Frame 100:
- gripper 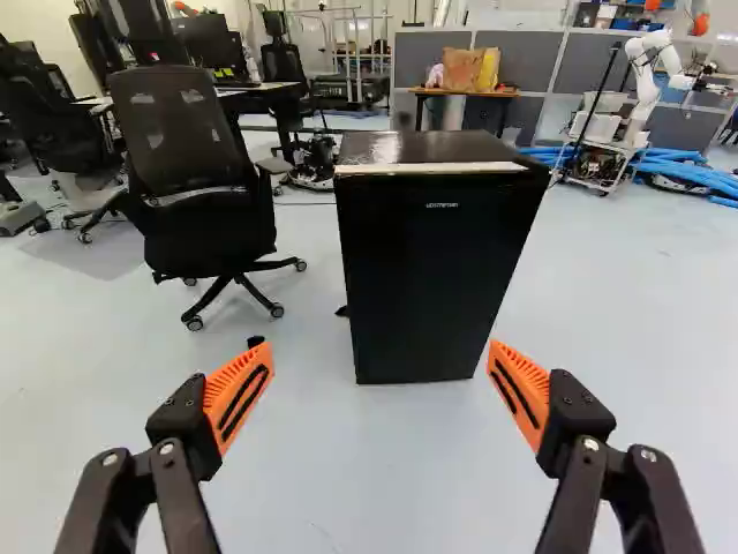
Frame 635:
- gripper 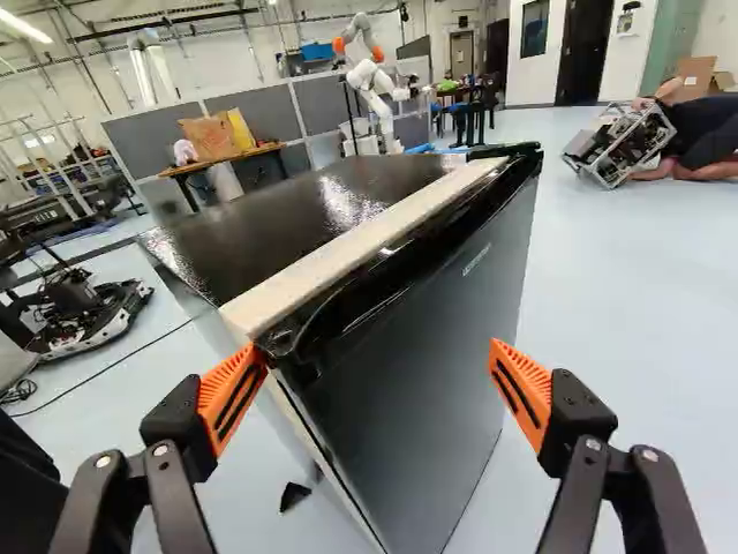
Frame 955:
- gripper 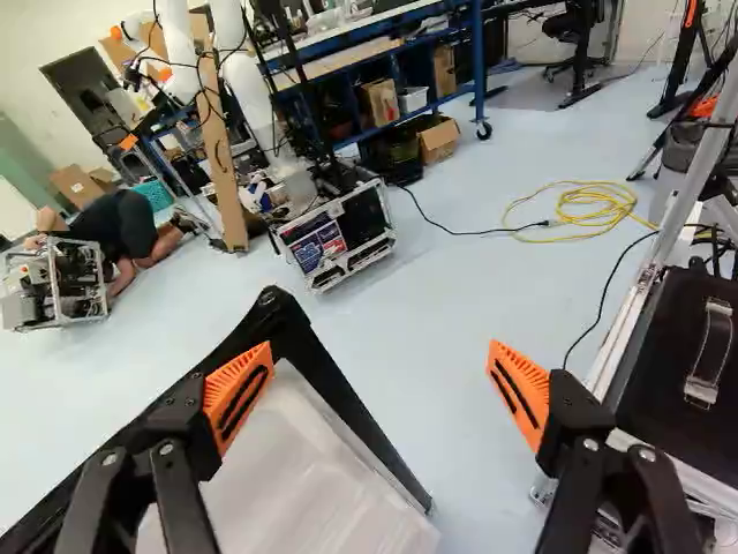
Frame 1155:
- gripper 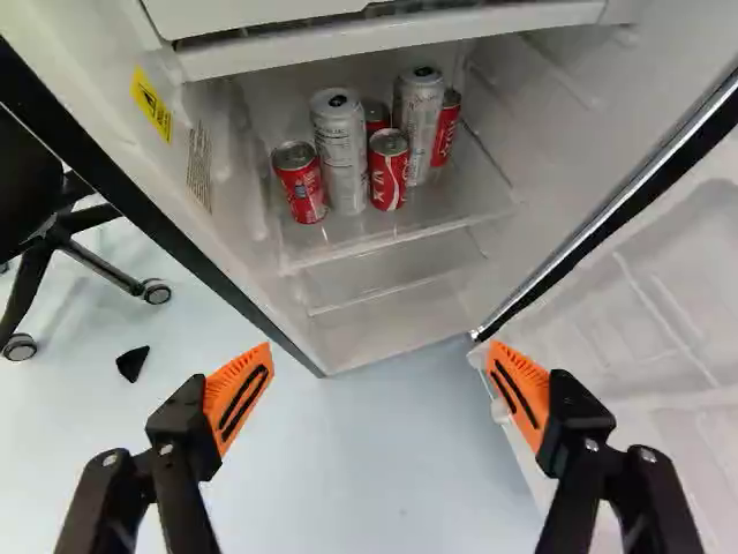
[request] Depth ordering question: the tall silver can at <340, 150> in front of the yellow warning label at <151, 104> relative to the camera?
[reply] no
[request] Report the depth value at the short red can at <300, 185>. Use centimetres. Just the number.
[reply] 35.5
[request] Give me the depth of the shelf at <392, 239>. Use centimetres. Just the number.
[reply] 41.1
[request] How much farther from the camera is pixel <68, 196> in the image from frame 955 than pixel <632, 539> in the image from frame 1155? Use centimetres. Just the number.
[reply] 395.4
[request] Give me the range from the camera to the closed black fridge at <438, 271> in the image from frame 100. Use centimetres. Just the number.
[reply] 71.7
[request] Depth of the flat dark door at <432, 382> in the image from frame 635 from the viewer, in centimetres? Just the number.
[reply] 31.5
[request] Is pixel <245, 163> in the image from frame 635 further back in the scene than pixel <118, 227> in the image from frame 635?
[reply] no
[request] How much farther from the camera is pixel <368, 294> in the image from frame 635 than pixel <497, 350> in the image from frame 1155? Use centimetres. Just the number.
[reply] 3.3
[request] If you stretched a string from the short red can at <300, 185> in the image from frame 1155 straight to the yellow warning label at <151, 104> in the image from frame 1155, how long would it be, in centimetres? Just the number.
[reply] 20.8
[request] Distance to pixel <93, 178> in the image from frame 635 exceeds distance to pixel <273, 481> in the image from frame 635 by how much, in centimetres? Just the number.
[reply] 331.0
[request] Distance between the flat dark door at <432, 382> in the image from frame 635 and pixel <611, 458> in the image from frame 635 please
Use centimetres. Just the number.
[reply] 21.6
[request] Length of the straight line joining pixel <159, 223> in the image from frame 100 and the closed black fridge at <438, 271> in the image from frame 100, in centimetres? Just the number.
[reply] 104.2
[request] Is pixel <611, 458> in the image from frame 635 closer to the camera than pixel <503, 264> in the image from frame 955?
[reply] yes
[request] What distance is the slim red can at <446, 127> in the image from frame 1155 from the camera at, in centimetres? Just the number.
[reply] 41.7
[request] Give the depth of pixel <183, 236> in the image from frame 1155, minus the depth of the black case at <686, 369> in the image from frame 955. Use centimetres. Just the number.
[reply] -17.0
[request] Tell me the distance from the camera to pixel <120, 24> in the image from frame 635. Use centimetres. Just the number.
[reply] 392.5
